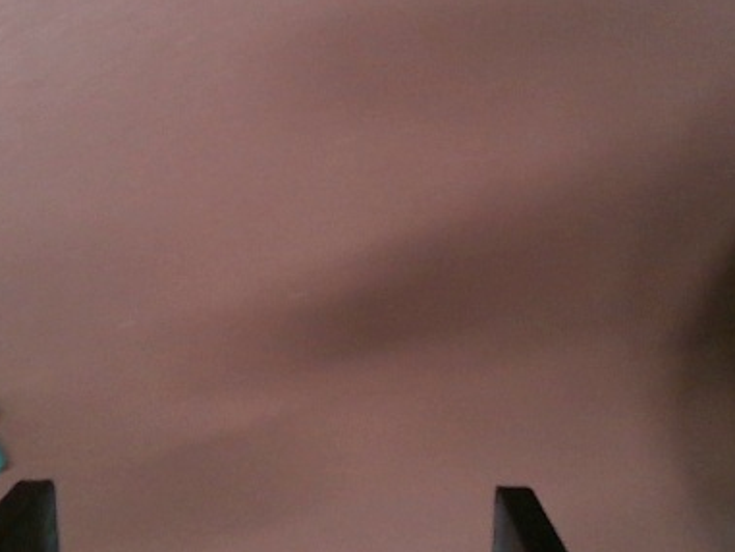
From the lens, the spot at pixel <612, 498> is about 0.261 m away.
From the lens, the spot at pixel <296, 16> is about 0.201 m away.
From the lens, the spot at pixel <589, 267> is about 0.230 m away.
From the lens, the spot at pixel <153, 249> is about 0.225 m away.
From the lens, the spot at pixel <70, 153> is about 0.214 m away.
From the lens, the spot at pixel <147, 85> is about 0.207 m away.
